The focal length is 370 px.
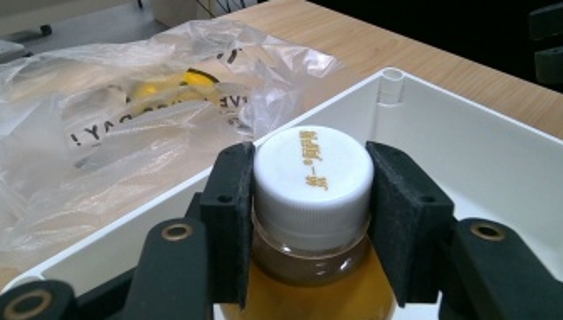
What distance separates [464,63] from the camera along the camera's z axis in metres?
0.477

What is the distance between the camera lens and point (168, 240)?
2.52 inches

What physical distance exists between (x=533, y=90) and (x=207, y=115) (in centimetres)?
40.4

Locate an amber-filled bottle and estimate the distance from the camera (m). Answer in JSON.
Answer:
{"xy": [310, 285], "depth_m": 0.085}

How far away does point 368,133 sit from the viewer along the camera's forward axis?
31.6cm

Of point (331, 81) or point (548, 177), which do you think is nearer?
point (548, 177)

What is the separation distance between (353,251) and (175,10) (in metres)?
1.994

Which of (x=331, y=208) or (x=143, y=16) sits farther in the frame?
(x=143, y=16)

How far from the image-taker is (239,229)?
0.071 meters

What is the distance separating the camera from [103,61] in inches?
12.44

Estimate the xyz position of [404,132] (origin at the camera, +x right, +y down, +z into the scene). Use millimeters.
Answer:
(104, -24, 312)

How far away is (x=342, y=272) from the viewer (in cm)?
8.5

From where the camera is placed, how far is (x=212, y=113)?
0.719ft

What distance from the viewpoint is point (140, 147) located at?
0.670 ft

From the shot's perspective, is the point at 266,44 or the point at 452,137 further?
the point at 266,44

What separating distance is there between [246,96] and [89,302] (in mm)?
317

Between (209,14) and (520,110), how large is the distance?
1533 millimetres

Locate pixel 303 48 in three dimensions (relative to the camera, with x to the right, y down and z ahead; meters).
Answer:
(0.020, -0.104, 0.337)
